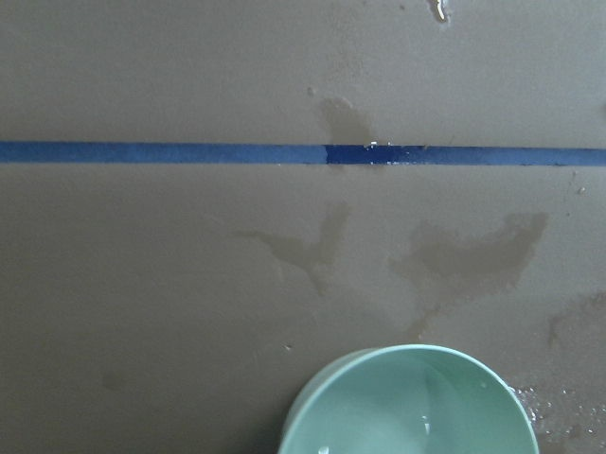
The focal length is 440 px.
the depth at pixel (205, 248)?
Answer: About 21.7 cm
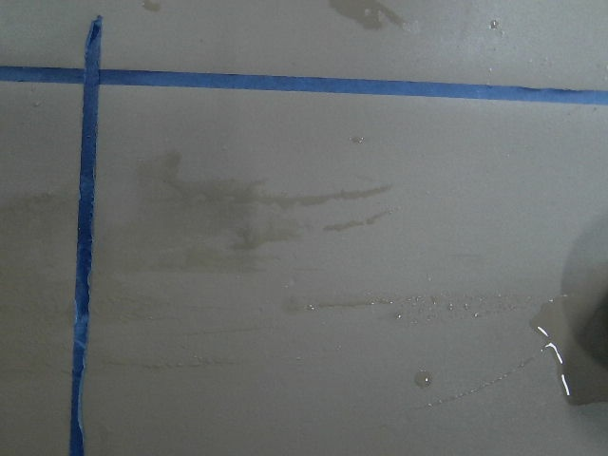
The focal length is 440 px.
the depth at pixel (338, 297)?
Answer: About 29.8 cm
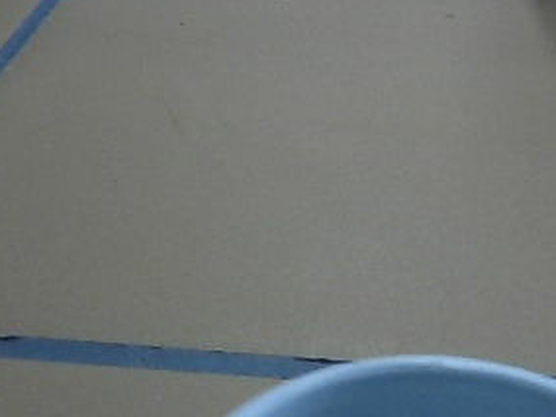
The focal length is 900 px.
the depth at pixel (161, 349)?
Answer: About 28.7 cm
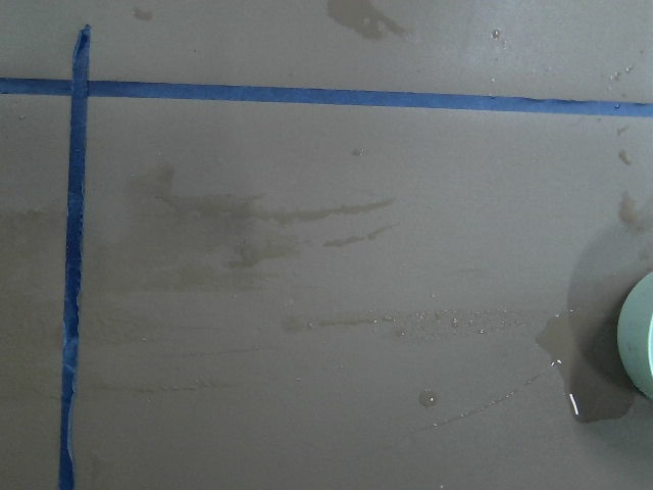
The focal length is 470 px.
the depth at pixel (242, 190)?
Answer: About 30.7 cm
